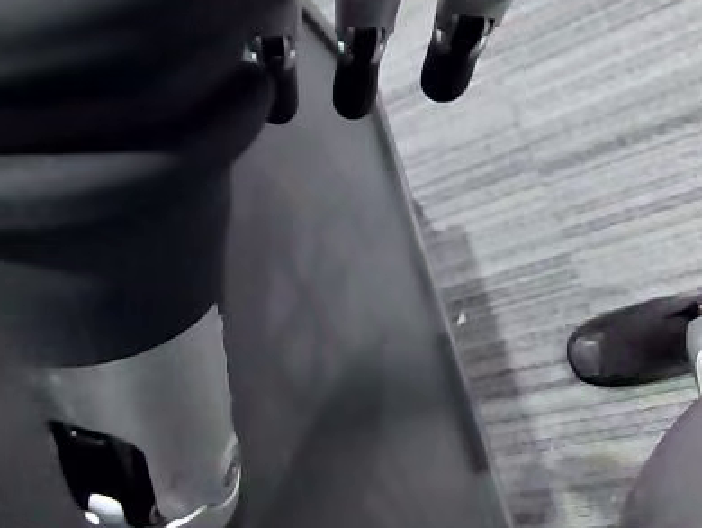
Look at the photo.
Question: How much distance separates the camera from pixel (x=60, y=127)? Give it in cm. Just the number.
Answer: 4.8

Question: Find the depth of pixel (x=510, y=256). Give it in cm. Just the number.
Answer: 61.9

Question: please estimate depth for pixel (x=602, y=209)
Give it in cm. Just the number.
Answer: 59.3

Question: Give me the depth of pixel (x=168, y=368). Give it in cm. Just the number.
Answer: 7.1

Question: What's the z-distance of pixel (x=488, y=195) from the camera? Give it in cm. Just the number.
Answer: 63.1

